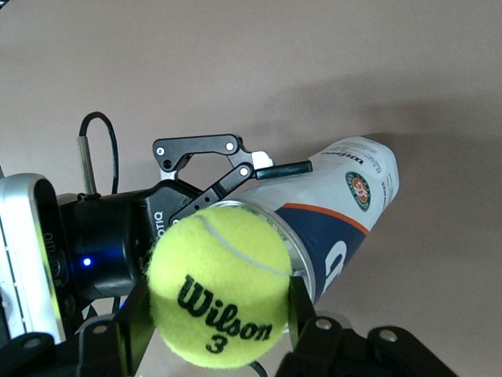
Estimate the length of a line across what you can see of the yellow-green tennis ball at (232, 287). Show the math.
Physical size ~ 5.6 cm
Endpoints: (149, 287), (288, 287)
Size in pixels = 288 - 149 = 139 px
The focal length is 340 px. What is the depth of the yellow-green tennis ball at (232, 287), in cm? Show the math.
Distance = focal length * physical size / size in pixels = 340 * 5.6 / 139 = 13.7 cm
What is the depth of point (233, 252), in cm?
13.3
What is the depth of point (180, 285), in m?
0.130
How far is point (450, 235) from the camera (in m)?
0.305
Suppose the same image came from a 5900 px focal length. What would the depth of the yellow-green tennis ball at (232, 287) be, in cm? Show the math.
Distance = focal length * physical size / size in pixels = 5900 * 5.6 / 139 = 237.7 cm
